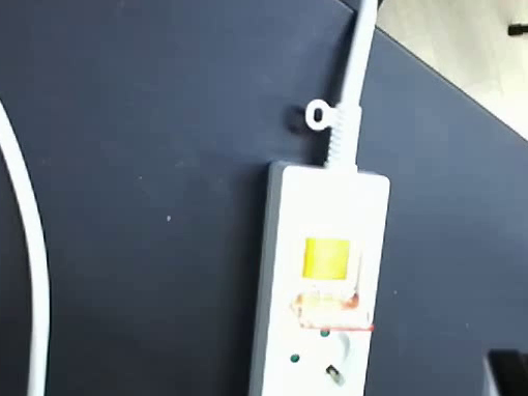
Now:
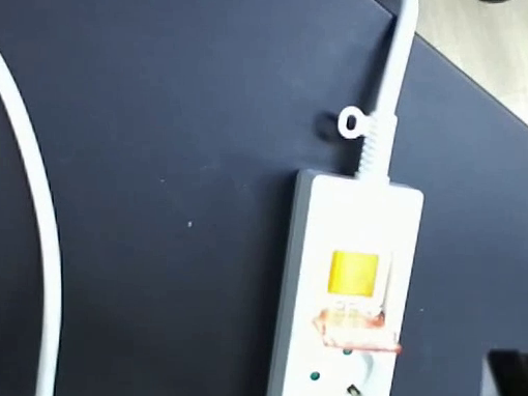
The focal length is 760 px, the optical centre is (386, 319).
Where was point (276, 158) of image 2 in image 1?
[248, 151]
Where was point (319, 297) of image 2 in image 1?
[294, 282]
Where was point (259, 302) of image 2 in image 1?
[238, 290]
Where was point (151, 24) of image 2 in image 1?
[121, 27]
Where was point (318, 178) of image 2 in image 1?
[288, 169]
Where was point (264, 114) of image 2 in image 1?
[234, 110]
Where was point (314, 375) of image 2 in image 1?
[293, 357]
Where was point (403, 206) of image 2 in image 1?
[371, 193]
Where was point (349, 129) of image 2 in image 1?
[316, 121]
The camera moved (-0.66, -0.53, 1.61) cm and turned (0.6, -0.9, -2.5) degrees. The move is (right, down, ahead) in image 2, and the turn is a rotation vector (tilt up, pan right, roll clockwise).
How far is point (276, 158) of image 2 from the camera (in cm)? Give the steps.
Same point in image 1: (248, 151)
Lens distortion: small
With the camera's turn undone = (248, 151) rotated by (-0.6, 0.9, 2.5) degrees = (268, 154)
Shift in x = 268 - 276 = -8 px, too small to triangulate
Estimated depth ≈ 34.3 cm
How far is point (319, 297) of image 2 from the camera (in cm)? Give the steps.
Same point in image 1: (294, 282)
Lens distortion: small
With the camera's turn undone = (294, 282) rotated by (-0.6, 0.9, 2.5) degrees = (308, 286)
Shift in x = 308 - 319 = -11 px
Pixels from centre = 308 - 386 = -78 px
Depth = (focal length * move right - pixels from centre * move ahead) / shift = (760 * (-0.66) - (-78) * 1.61) / (-11) = (-501.6 - (-125.58)) / (-11) = -376.02 / (-11) = 34.2 cm
